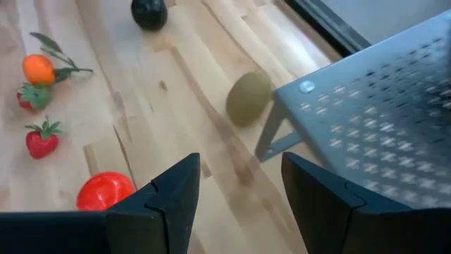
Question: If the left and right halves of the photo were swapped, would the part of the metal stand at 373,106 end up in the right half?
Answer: No.

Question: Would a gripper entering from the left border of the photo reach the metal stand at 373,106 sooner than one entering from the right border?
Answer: No.

